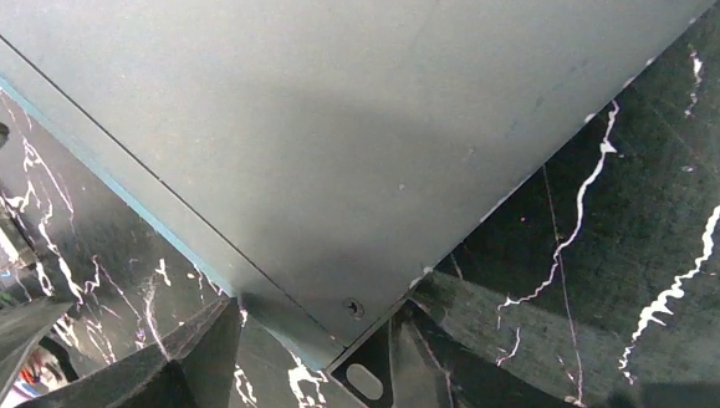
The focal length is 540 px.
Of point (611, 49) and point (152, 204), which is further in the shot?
point (152, 204)

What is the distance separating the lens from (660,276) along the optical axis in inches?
5.11

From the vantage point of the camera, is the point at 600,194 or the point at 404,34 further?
the point at 600,194

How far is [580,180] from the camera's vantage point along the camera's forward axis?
12.9cm

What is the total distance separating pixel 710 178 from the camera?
11.5cm

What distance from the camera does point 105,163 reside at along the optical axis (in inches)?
5.49

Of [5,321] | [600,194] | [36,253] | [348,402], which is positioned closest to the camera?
[600,194]

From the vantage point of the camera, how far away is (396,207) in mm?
103

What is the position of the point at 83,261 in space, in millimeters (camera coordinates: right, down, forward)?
(-154, 32, 291)

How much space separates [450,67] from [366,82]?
0.015 metres

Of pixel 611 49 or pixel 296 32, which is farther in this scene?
pixel 296 32

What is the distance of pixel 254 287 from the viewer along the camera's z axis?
5.29 inches

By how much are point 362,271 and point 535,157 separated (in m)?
0.045

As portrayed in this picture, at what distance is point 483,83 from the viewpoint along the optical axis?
8.5cm

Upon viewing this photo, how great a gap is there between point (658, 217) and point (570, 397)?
68 mm

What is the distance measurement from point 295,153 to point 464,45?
0.133ft

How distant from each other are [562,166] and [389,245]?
5.0 cm

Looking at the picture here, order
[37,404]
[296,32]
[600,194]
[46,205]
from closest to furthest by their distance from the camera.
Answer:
[37,404] → [296,32] → [600,194] → [46,205]

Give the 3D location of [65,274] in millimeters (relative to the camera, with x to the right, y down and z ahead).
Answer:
(-178, 42, 314)

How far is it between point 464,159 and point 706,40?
54 mm

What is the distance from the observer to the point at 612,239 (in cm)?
13.2

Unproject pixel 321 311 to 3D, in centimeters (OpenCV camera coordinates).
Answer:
(-0.9, 2.6, 12.6)

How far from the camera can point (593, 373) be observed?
15.3 centimetres
